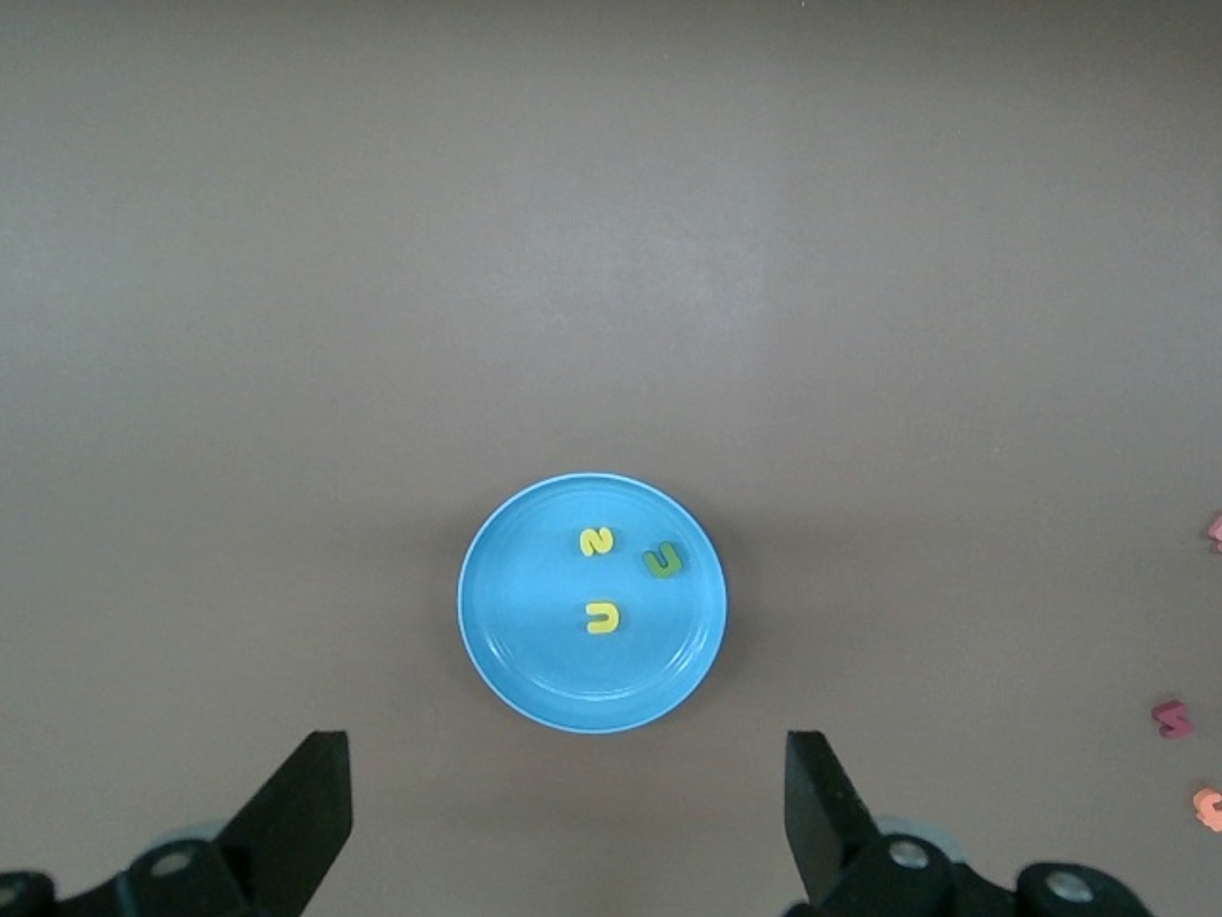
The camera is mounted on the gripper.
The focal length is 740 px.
Query: Any idea how wide the blue plate located at [592, 629] is?
Result: 197 millimetres or so.
Query: Work out how far the blue plate located at [592, 629] is from the camera's viewpoint.
Result: I'd estimate 560 millimetres.
